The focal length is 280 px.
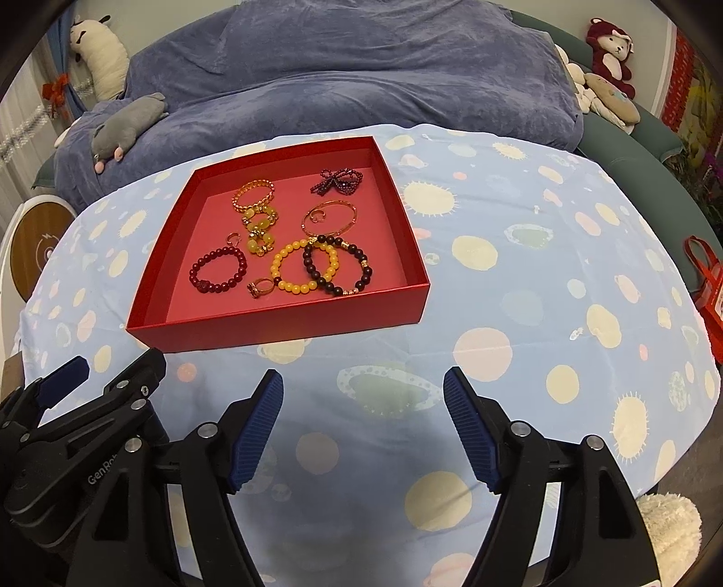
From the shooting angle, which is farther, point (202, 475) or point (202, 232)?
point (202, 232)

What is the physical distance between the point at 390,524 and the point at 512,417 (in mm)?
115

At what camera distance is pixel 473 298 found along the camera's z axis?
22.9 cm

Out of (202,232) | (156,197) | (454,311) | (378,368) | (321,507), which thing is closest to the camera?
(321,507)

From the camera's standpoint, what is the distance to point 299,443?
0.566 feet

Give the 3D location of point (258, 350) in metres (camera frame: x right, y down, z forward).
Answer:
(-0.083, 0.037, 0.211)

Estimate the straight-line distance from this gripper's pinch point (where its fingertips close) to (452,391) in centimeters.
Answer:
4.4

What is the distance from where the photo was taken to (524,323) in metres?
0.212

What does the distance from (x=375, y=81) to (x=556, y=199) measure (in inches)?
29.91

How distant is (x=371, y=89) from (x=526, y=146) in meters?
0.567

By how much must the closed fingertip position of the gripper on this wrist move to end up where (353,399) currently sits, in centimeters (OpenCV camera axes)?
(-0.8, 3.1, 5.9)

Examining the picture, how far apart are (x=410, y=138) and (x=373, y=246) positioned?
0.242 m

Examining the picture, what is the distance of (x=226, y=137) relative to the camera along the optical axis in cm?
70.6

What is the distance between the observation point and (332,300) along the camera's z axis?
0.568ft

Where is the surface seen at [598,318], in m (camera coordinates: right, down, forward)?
(0.237, 0.014, 0.209)

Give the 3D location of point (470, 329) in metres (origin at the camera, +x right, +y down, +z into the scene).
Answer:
(0.086, 0.020, 0.213)

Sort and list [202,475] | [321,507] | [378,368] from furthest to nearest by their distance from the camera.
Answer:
[378,368], [321,507], [202,475]

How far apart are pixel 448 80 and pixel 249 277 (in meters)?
1.051

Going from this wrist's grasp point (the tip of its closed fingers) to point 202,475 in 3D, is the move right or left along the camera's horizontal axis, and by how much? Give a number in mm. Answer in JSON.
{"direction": "left", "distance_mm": 41}

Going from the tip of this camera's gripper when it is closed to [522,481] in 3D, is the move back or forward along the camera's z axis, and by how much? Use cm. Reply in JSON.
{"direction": "back", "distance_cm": 8.0}

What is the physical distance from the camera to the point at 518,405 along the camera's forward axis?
177 millimetres

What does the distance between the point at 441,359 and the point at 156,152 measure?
109.6 centimetres

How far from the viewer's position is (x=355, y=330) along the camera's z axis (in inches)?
8.39

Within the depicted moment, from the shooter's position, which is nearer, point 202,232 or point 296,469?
point 296,469

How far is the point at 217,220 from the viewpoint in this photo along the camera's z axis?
30.1cm

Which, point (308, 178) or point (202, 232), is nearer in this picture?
point (202, 232)

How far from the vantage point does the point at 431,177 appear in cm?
32.8
